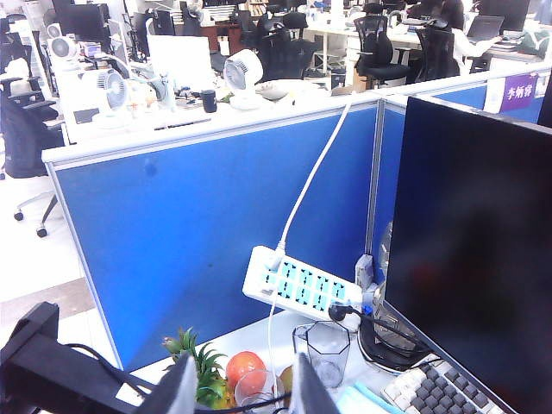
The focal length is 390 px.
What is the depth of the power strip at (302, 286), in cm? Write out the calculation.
True size ~ 10.1 cm
Edge pixels: (293, 310), (311, 265)
Size in the image = sqrt((311 - 293)**2 + (310 - 265)**2) = 48 px
Depth = focal length * true size / size in the image = 390 * 10.1 / 48 = 82.1 cm
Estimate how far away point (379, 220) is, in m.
0.885
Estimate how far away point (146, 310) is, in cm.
72.4
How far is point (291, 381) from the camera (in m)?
0.690
